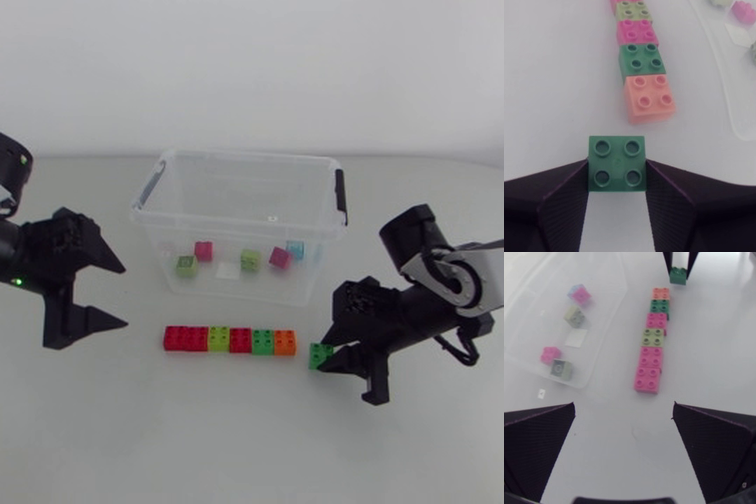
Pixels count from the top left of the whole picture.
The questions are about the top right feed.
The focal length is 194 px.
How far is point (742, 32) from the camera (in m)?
0.218
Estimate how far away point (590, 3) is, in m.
0.204
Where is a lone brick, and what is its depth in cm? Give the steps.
Pixel: (617, 163)
Opposite edges: (617, 136), (617, 192)
Span in the image = 192 - 136 = 56 px
Actual span ≈ 3.0 cm
Depth = focal length × actual span / span in the image = 194 × 3.0 / 56 = 10.4 cm
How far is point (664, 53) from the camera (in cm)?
18.0
